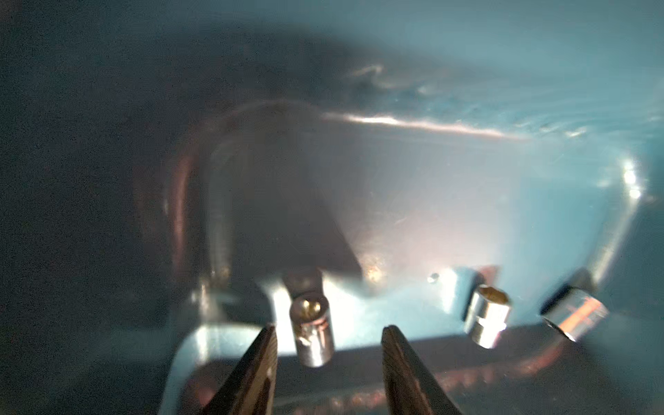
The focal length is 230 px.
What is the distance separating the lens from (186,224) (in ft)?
0.263

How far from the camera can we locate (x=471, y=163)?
0.097m

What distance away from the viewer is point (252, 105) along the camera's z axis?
73 mm

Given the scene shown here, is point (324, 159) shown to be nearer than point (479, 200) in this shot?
Yes

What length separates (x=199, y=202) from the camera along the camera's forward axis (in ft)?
0.259

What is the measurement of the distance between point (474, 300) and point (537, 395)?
8.1cm

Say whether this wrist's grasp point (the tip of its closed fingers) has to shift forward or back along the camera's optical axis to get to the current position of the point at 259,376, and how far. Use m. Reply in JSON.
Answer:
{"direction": "back", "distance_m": 0.022}

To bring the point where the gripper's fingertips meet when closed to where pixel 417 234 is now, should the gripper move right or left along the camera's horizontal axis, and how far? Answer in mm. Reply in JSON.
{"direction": "right", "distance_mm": 39}

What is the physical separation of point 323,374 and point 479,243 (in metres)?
0.098

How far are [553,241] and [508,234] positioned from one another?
0.031 m

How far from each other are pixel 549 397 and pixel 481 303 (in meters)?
0.085

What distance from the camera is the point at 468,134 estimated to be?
0.300 ft

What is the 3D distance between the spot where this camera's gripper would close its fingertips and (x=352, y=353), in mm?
32

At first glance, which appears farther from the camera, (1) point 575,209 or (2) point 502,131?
(1) point 575,209

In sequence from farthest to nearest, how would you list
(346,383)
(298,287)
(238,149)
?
(346,383), (298,287), (238,149)

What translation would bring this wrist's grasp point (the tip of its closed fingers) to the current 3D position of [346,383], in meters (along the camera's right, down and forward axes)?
(0.009, 0.037, 0.027)

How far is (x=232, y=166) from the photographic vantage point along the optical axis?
0.077 m

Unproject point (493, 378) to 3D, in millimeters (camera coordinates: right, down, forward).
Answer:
(103, 101, 145)

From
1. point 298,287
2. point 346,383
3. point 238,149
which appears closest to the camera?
point 238,149

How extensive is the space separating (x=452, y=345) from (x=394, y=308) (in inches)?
2.03

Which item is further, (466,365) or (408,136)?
(466,365)

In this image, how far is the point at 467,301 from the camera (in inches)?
4.91

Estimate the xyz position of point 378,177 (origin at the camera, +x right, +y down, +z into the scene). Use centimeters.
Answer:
(1.9, -1.0, 9.0)

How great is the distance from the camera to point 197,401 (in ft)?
0.317

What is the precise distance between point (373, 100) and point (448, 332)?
122 millimetres

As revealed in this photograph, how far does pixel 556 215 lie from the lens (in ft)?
0.385

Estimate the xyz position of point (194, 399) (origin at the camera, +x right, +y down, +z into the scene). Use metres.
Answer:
(-0.055, 0.075, 0.096)
